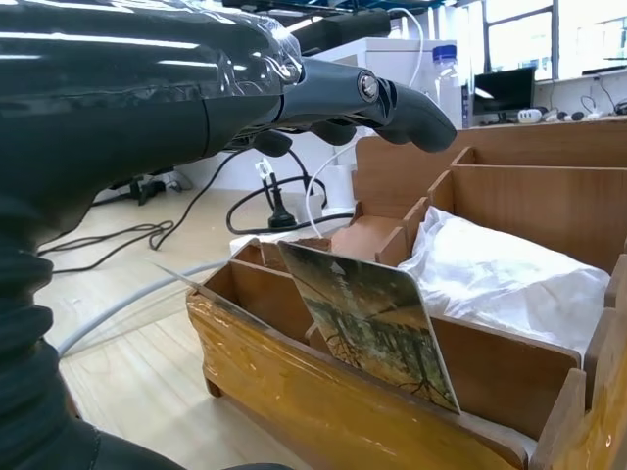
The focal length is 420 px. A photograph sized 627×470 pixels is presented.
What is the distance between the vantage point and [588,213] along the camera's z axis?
18.2 centimetres

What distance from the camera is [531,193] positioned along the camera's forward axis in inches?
7.82

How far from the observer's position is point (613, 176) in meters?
0.170

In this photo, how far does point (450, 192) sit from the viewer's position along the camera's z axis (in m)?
0.229

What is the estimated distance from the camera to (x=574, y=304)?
0.443 feet

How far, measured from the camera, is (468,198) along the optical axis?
225 mm

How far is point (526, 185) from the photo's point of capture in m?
0.199
